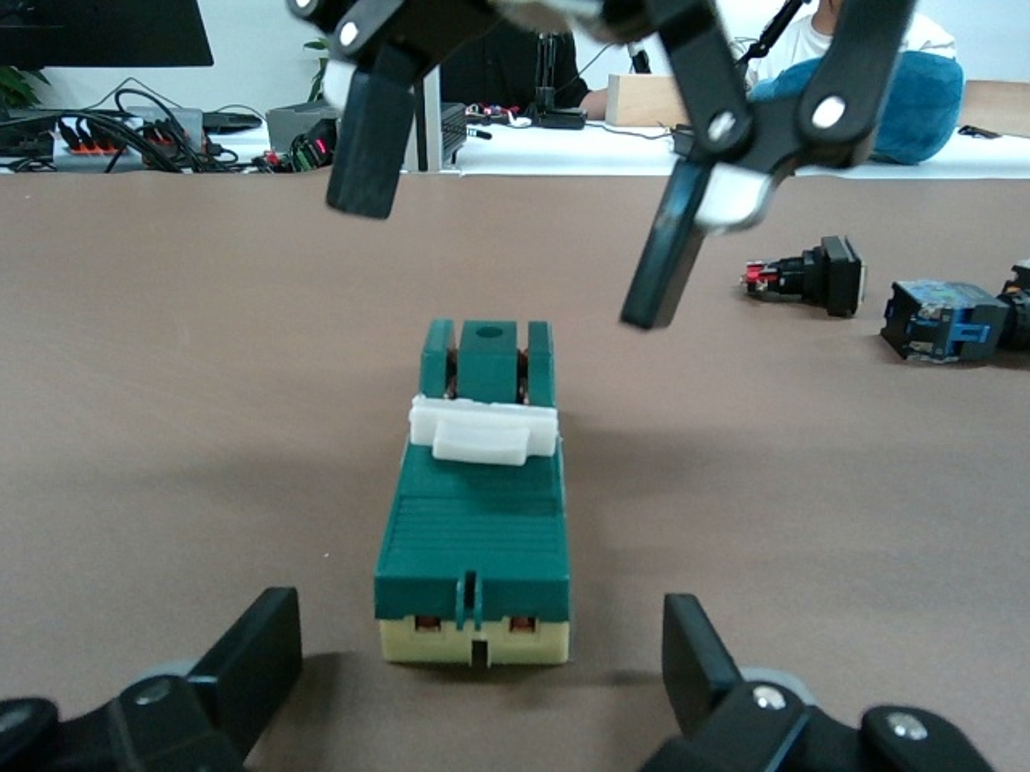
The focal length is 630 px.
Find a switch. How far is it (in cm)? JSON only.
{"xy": [475, 515], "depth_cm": 15.1}
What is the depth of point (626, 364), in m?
0.294
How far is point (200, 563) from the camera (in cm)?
17.7
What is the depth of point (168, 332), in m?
0.317
